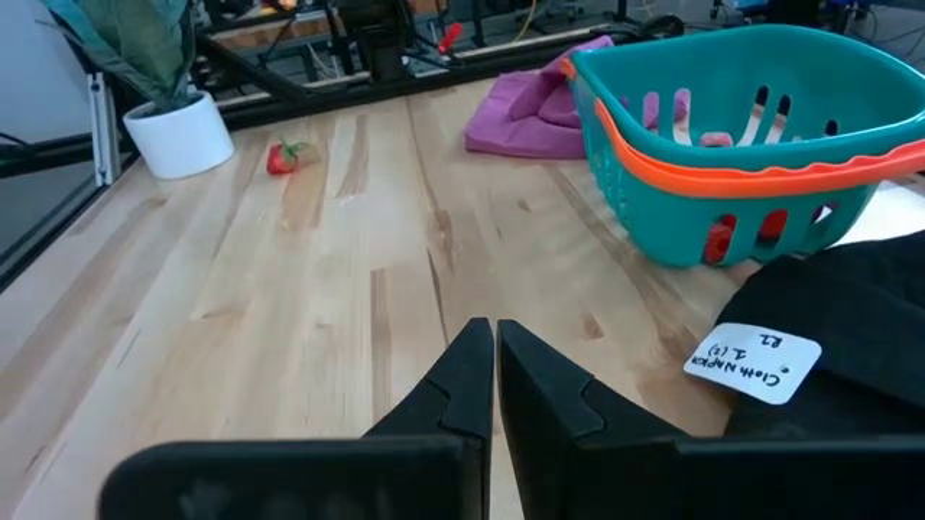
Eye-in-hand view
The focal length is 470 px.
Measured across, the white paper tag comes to 46 mm.
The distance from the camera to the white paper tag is 209 mm.
